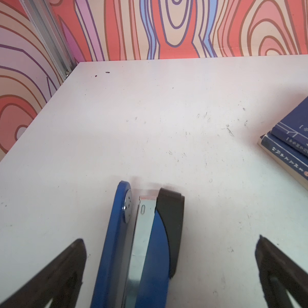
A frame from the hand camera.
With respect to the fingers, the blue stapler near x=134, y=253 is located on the left.
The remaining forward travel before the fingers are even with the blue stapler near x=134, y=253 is 2.3 centimeters.
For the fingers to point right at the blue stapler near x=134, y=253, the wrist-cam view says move down.
